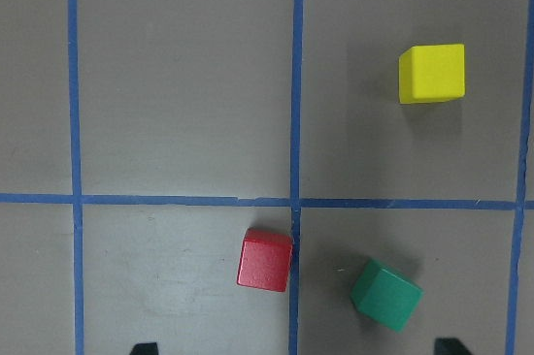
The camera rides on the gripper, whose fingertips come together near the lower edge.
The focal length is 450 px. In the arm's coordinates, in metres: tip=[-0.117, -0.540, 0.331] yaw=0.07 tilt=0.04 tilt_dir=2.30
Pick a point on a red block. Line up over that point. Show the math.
Red block: pixel (267, 250)
Where the gripper would land: (278, 219)
Error right in the image ≈ -0.012 m
Error up in the image ≈ -0.023 m
Image right, in the arm's axes = (cos(yaw), sin(yaw)) = (cos(0.07), sin(0.07)) = (0.998, 0.070)
Image up, in the arm's axes = (-sin(yaw), cos(yaw)) = (-0.070, 0.998)
Move = error right · image right + error up · image up = -0.012 · (0.998, 0.070) + (-0.023) · (-0.070, 0.998) = (-0.010, -0.024) m
Target = tip + move = (-0.117, -0.540) + (-0.010, -0.024) = (-0.127, -0.564) m
Length of the move = √((-0.010)² + (-0.024)²) = 0.026 m
Lined up to begin with (within 0.02 m)? 0.026 ≥ 0.02, so no
